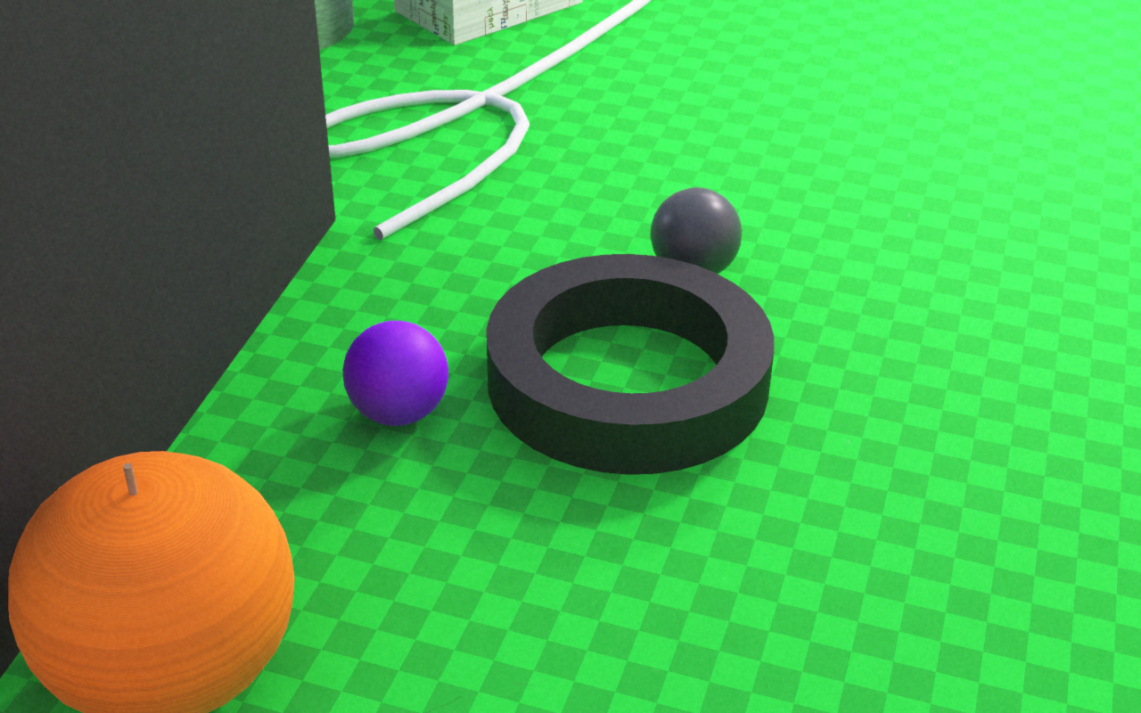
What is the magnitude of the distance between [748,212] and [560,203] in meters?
0.089

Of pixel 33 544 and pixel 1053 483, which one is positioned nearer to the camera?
pixel 33 544

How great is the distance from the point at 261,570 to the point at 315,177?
266 millimetres

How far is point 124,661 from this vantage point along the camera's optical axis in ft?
1.332

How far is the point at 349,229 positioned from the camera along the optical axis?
676mm

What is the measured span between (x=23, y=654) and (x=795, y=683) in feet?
0.764

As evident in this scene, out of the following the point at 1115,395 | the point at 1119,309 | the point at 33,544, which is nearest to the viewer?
the point at 33,544

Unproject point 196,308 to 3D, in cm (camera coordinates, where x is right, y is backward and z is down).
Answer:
(-14.1, -55.6, -1.8)

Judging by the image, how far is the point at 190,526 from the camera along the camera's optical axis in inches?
16.37

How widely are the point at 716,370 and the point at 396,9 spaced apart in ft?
1.325

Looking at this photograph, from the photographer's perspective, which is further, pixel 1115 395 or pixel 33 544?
pixel 1115 395

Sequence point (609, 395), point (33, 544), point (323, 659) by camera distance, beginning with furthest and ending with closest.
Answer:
point (609, 395), point (323, 659), point (33, 544)

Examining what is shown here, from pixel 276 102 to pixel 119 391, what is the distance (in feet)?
0.491

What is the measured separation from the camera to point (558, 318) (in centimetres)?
60.2

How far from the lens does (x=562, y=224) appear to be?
68.3 centimetres

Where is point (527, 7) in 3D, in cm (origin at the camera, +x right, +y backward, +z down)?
(-2.5, -85.3, -20.2)

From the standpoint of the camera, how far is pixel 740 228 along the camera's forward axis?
633 mm

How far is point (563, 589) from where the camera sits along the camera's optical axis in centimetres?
49.8

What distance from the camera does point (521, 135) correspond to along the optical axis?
0.740m

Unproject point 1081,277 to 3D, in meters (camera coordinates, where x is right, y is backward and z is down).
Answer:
(0.226, -0.653, -0.035)

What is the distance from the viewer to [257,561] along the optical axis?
425 millimetres

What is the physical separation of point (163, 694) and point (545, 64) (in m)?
0.475

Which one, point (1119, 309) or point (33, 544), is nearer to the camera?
point (33, 544)
